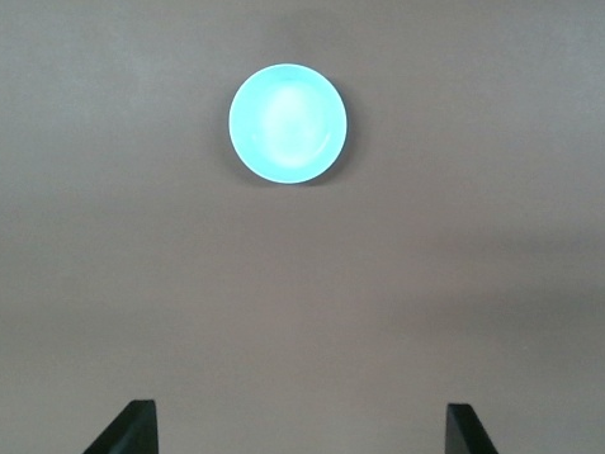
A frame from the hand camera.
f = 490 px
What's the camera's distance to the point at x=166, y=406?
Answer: 24.5 inches.
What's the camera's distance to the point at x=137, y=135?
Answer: 22.1 inches.
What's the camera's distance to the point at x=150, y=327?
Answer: 23.8 inches.
